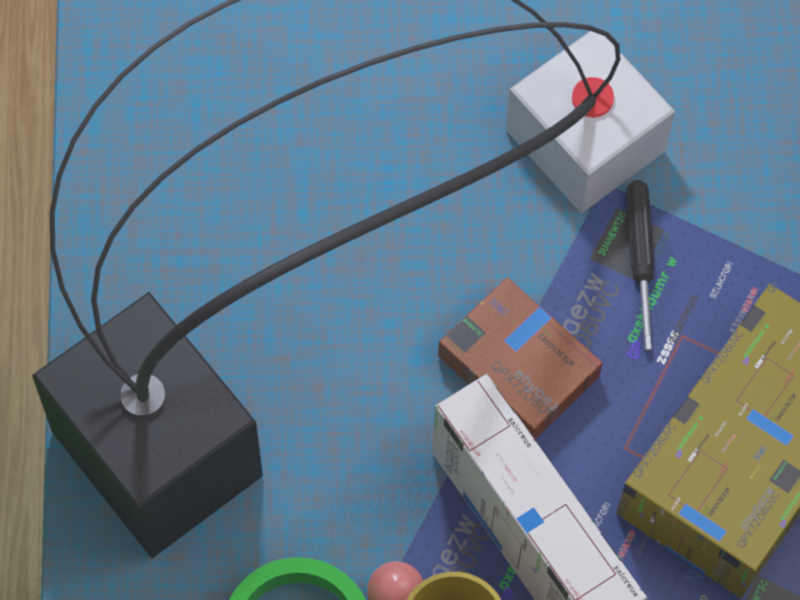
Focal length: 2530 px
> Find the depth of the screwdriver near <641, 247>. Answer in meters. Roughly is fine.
1.7 m
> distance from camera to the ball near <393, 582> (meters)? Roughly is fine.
1.6 m
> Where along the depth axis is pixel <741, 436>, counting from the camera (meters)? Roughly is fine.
1.6 m
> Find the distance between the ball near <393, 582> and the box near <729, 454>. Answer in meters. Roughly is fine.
0.2 m
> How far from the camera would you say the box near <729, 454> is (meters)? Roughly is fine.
1.6 m
